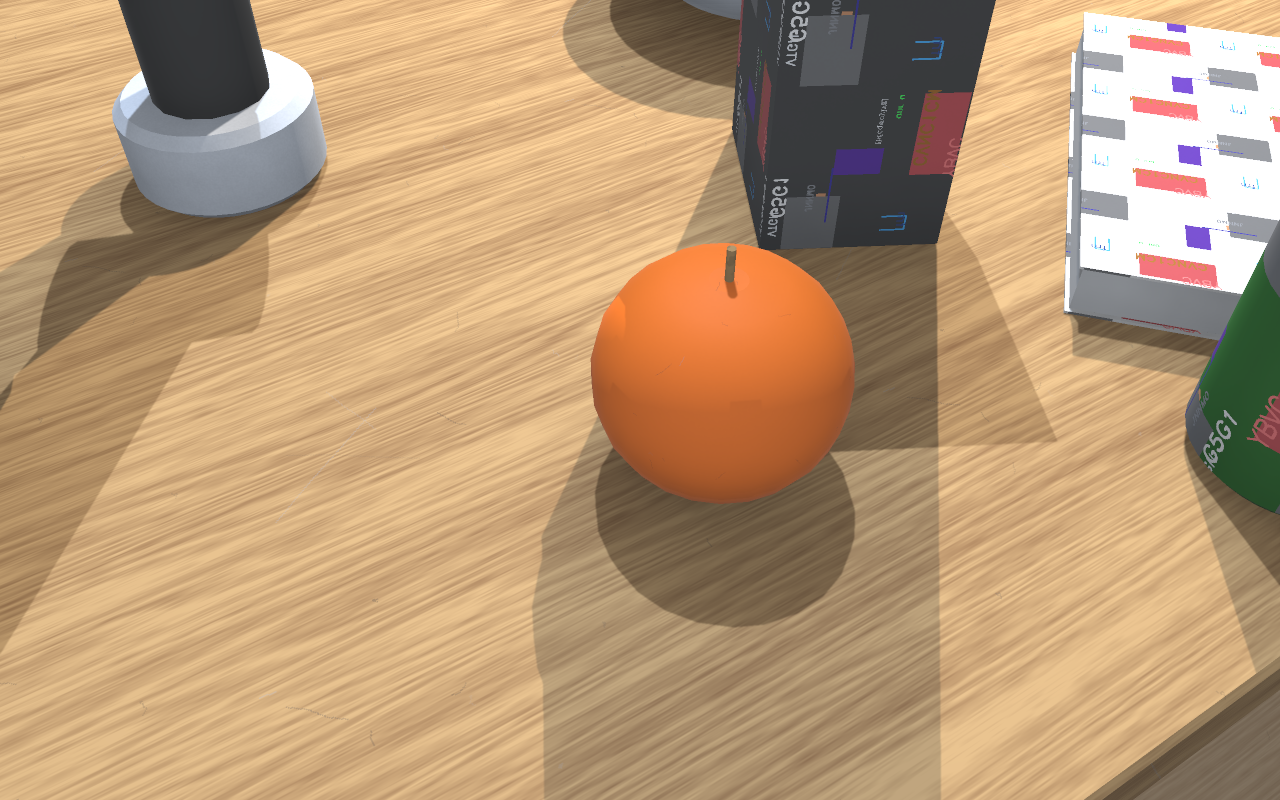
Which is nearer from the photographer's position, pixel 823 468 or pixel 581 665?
pixel 581 665

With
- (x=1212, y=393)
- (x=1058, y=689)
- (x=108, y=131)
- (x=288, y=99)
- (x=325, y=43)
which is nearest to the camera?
(x=1058, y=689)

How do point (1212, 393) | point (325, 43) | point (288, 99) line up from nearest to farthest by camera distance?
1. point (1212, 393)
2. point (288, 99)
3. point (325, 43)

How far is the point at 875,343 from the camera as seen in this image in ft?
1.248

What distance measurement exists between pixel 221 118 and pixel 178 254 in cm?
5.1

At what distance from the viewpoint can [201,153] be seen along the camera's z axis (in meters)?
0.402

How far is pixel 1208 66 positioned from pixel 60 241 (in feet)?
1.495

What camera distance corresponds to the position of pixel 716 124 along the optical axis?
1.554 feet

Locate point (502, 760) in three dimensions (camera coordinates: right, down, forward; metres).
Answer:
(-0.033, 0.087, 0.275)

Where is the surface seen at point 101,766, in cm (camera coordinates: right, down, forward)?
(-12.9, 8.8, 27.4)

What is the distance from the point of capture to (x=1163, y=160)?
421 millimetres

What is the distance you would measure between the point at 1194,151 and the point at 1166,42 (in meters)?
0.084

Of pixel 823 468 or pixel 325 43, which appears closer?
pixel 823 468

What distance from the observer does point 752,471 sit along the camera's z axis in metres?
0.296

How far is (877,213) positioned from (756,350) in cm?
14.2

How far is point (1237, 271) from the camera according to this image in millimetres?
376

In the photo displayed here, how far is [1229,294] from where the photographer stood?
36.9 centimetres

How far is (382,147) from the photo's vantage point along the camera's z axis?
0.460 metres

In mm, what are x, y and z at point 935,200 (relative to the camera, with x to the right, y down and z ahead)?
(105, -71, 403)

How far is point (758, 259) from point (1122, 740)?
151mm

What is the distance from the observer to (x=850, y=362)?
0.305 metres

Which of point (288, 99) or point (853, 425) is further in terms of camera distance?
point (288, 99)

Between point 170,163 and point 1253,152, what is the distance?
1.301 feet
